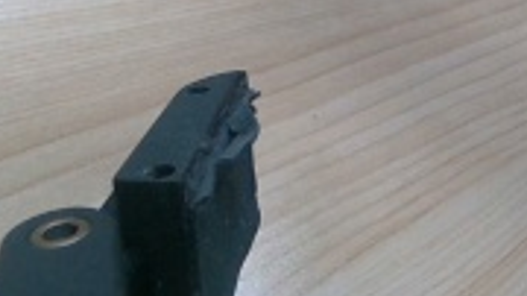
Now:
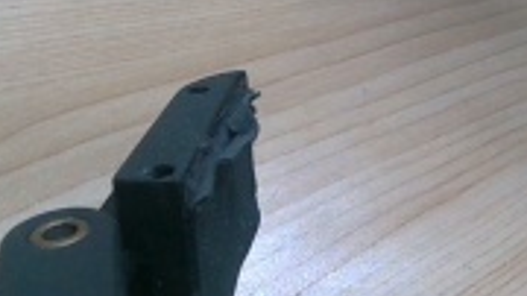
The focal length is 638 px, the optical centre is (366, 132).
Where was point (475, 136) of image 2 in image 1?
[434, 156]
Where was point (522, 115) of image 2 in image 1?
[483, 131]
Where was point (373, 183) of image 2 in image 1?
[324, 215]
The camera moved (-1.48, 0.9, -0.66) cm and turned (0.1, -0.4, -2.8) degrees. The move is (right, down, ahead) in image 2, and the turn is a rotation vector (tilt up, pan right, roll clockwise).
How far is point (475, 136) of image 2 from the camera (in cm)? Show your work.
Match in image 1: (434, 156)
Lens distortion: small
Corrected for the turn = (434, 156) rotated by (-0.1, 0.4, 2.8) degrees = (437, 161)
Parallax in x = 437 - 475 = -38 px
Pixels from centre = 437 - 366 = 71 px
Depth = (focal length * move right - pixels from centre * move ahead) / parallax = (638 * (-1.48) - 71 * (-0.66)) / (-38) = (-944.24 - (-46.86)) / (-38) = -897.38 / (-38) = 23.6 cm
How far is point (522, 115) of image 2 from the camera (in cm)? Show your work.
Match in image 1: (483, 131)
Lens distortion: small
Corrected for the turn = (483, 131) rotated by (-0.1, 0.4, 2.8) degrees = (487, 138)
Parallax in x = 487 - 522 = -35 px
Pixels from centre = 487 - 366 = 121 px
Depth = (focal length * move right - pixels from centre * move ahead) / parallax = (638 * (-1.48) - 121 * (-0.66)) / (-35) = (-944.24 - (-79.86)) / (-35) = -864.38 / (-35) = 24.7 cm
